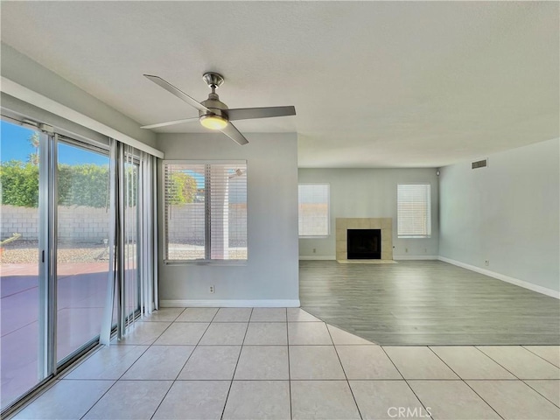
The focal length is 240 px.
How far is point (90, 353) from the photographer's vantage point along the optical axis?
248 centimetres

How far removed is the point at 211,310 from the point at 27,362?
1.91m

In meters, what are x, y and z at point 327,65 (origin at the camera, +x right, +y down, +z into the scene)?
(0.37, -1.12, 1.86)

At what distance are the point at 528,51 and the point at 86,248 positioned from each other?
4168mm

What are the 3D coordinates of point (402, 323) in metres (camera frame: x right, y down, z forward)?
(1.60, 1.48, 3.14)

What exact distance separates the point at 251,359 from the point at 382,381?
121 cm

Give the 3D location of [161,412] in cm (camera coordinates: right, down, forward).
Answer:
(-87, 149, 177)

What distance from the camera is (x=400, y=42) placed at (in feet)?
5.27

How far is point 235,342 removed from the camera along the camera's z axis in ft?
8.84

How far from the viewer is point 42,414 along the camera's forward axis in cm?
174

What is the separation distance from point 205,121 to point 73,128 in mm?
1435

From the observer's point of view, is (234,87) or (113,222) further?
(113,222)

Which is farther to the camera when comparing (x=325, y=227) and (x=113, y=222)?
(x=325, y=227)

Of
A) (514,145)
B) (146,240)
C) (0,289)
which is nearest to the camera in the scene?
(0,289)

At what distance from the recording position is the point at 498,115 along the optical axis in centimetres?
297

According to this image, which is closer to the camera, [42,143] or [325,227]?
[42,143]

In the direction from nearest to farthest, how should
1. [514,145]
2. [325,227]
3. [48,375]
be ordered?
1. [48,375]
2. [514,145]
3. [325,227]

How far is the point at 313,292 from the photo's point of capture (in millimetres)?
4309

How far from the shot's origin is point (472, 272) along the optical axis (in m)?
5.52

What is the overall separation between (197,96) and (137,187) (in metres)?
1.53

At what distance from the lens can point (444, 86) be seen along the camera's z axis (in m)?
2.21

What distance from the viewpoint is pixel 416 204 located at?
7.07 metres

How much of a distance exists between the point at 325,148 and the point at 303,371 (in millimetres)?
3620
